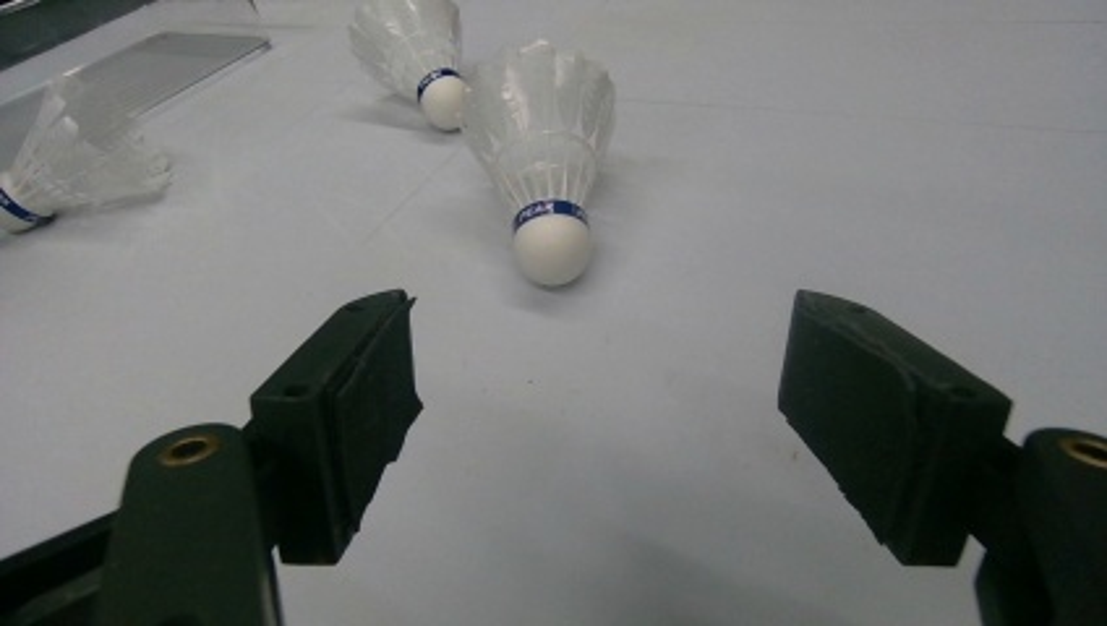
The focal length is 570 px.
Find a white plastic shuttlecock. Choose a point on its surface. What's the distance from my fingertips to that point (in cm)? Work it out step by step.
Where the fingertips would meet: pixel (597, 345), depth ~ 11.2 cm
White plastic shuttlecock: pixel (539, 97), depth ~ 19.3 cm
Ahead = object depth - fingertip depth = 19.3 - 11.2 = 8.1 cm
Right of the fingertips ~ -1.3 cm
Down from the fingertips ~ -8.0 cm
Straight-line distance = sqrt(ahead**2 + right**2 + down**2) = sqrt(8.1**2 + (-1.3)**2 + (-8.0)**2) = 11.5 cm
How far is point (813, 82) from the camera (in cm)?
27.2
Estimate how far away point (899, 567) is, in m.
0.120
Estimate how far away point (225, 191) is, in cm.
28.1
